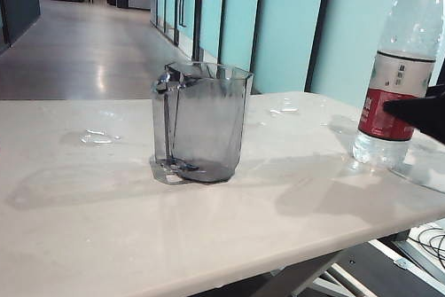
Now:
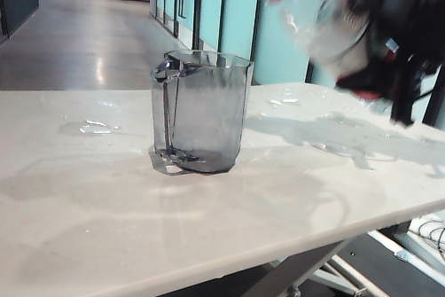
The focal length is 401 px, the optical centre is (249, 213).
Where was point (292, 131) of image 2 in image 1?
[292, 140]
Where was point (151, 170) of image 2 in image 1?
[151, 180]
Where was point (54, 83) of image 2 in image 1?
[55, 93]
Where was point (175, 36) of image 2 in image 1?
[176, 44]
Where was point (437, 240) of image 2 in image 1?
[437, 248]
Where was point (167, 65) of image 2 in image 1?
[167, 76]
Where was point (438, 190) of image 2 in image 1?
[436, 199]
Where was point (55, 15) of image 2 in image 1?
[56, 24]
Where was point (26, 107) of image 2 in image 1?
[27, 117]
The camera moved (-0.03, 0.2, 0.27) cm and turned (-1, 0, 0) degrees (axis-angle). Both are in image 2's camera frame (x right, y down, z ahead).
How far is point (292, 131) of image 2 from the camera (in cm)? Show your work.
In image 1: (292, 140)
Lens distortion: small
Without the rotation = (292, 140) rotated by (1, 0, 0) degrees = (292, 133)
Parallax in y = 133 − 131 = 2 px, too small to triangulate
Depth ≈ 54.8 cm
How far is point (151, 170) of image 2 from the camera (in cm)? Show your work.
In image 1: (151, 180)
Lens distortion: small
Without the rotation = (151, 180) rotated by (1, 0, 0) degrees = (151, 173)
Parallax in y = 173 − 170 = 3 px, too small to triangulate
Depth ≈ 38.7 cm
